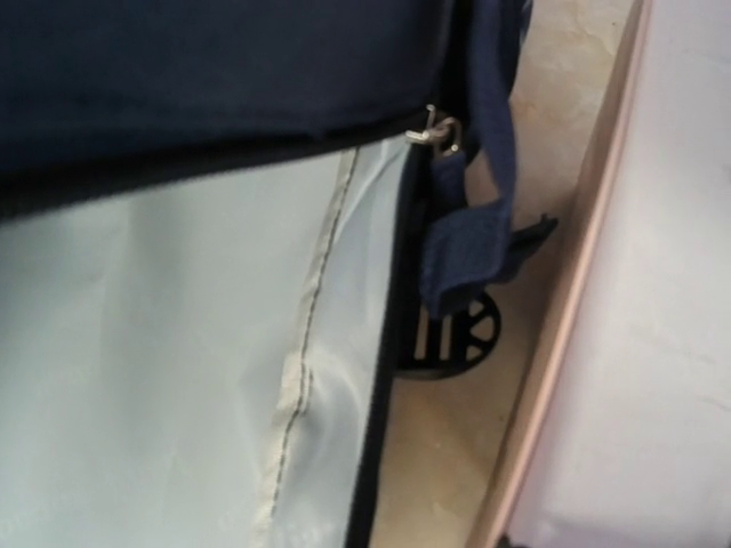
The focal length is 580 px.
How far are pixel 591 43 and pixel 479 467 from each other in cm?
22.1

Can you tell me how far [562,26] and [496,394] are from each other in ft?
0.646

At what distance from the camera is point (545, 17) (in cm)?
29.4

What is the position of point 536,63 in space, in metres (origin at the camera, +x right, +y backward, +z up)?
(0.092, -0.288, 0.111)

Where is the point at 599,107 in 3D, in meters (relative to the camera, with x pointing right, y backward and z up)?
(0.120, -0.274, 0.084)

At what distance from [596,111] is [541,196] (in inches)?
2.20

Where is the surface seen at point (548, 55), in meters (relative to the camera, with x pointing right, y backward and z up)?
(0.099, -0.288, 0.115)

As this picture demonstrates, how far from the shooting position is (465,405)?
9.77 inches

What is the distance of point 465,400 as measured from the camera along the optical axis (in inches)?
9.80

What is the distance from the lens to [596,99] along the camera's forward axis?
0.276 metres

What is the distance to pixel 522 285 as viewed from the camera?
0.259m

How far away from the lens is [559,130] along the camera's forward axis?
10.85 inches

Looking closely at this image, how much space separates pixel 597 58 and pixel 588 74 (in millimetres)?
12

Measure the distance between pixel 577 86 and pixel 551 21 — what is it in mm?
44

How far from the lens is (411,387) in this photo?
257 mm

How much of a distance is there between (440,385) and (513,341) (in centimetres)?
3.8

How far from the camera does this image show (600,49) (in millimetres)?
282

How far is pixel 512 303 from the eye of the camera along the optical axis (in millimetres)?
257
